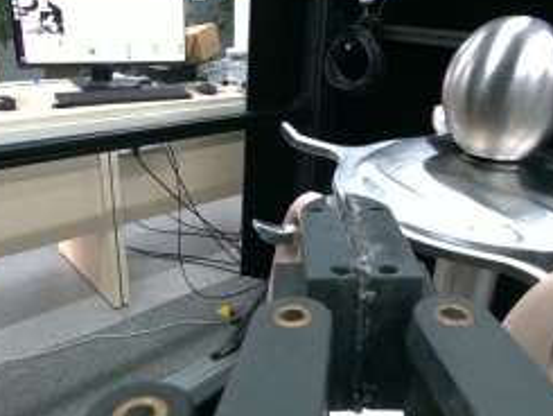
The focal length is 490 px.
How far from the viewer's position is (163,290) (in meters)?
1.982

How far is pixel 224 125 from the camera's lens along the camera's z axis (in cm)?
129.9

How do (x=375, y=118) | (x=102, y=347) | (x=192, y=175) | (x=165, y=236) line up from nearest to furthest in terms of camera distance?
(x=375, y=118) < (x=102, y=347) < (x=192, y=175) < (x=165, y=236)

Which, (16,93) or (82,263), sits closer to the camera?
(16,93)

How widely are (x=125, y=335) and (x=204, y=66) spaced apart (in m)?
1.105

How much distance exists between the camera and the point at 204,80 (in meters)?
2.025

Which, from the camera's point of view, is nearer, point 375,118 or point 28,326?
point 375,118

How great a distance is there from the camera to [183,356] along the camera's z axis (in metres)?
1.627

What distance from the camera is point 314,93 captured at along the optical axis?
56.21 inches

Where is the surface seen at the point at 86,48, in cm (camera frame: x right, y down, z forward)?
(-68.2, -57.6, 179.3)

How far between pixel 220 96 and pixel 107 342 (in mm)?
950

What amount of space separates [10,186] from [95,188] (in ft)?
0.844

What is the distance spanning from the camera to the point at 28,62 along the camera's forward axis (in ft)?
5.597

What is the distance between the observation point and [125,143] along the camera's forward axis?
112.7cm

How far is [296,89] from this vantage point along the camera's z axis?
4.827 ft

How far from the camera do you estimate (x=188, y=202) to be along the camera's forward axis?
1.893 metres

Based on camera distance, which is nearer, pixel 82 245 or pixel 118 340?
pixel 118 340

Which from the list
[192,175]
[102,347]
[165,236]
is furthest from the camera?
[165,236]

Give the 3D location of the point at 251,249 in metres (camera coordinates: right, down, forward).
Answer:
(-0.086, 0.148, 1.765)

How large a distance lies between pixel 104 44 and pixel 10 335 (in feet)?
3.543

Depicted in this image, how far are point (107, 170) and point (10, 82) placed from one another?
22.41 inches

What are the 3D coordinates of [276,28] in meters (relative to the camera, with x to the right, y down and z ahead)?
(0.002, -0.505, 1.372)

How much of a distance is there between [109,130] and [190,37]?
1.050 metres
